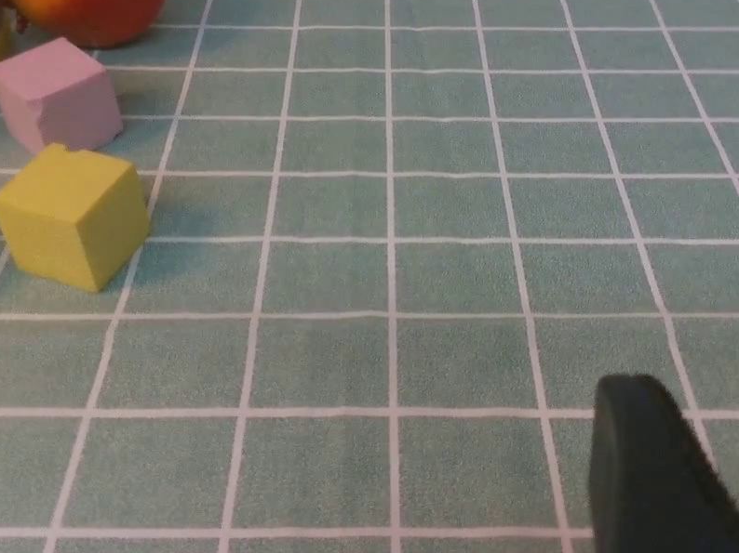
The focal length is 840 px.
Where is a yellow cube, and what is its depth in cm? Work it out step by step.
Pixel: (72, 215)
Endpoints: (53, 279), (89, 150)
Apparent size = sqrt((89 - 53)**2 + (279 - 150)**2) = 134 px
Physical size ~ 4.9 cm
Depth = focal length * physical size / apparent size = 840 * 4.9 / 134 = 30.7 cm
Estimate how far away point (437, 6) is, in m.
0.462
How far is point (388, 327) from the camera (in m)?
0.298
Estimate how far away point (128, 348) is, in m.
0.291
